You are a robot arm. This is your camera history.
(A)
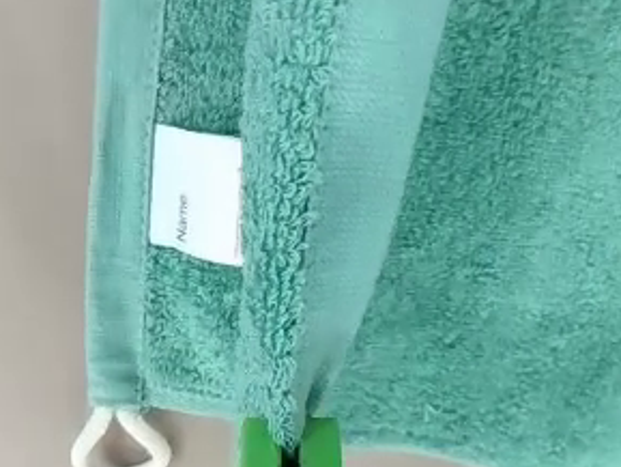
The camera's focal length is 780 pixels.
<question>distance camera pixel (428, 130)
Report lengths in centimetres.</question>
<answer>18.4</answer>
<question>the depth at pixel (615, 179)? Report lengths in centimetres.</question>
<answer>18.5</answer>
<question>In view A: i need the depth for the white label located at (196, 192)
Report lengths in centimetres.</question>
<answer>19.6</answer>
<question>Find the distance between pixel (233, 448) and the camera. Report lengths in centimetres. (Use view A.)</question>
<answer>22.0</answer>
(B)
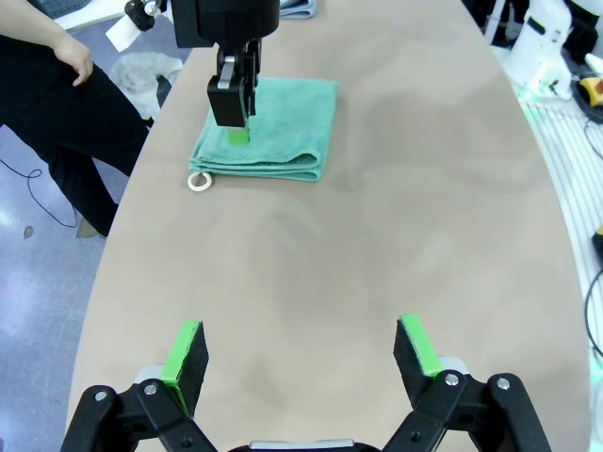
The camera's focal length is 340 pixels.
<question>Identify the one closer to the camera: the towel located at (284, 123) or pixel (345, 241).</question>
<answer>pixel (345, 241)</answer>
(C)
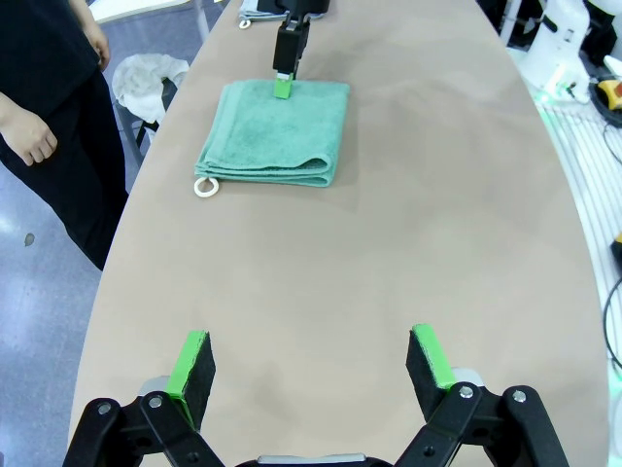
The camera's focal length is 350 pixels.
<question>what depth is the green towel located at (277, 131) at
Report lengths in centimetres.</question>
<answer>45.3</answer>
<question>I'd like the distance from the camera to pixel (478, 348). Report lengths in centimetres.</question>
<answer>31.5</answer>
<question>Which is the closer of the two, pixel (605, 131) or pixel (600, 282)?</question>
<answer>pixel (600, 282)</answer>
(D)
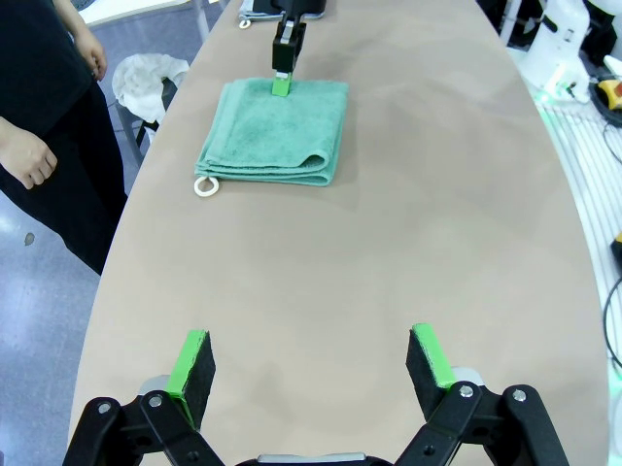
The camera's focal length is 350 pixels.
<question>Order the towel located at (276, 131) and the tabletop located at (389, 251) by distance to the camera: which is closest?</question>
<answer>tabletop</answer>
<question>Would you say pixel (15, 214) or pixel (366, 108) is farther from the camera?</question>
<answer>pixel (15, 214)</answer>
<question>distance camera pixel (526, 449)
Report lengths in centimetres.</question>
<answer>6.7</answer>
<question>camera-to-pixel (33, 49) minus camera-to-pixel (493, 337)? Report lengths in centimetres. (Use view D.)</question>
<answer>10.9</answer>
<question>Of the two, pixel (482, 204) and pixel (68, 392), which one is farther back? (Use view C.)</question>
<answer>pixel (68, 392)</answer>
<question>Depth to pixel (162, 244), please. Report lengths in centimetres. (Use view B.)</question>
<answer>37.8</answer>
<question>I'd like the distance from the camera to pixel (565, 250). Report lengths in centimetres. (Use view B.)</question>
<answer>34.9</answer>
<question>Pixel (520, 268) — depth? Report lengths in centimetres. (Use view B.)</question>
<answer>34.4</answer>
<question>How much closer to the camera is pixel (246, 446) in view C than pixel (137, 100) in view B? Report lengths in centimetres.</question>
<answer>92.2</answer>
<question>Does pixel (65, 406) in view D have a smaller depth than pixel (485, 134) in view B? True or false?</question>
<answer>false</answer>
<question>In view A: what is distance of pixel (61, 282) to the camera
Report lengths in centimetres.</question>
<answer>20.9</answer>
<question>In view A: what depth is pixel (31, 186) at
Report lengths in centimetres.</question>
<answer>20.1</answer>
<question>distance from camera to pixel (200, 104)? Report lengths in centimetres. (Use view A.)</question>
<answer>18.9</answer>
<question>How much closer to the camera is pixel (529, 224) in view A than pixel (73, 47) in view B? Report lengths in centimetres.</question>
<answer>37.8</answer>
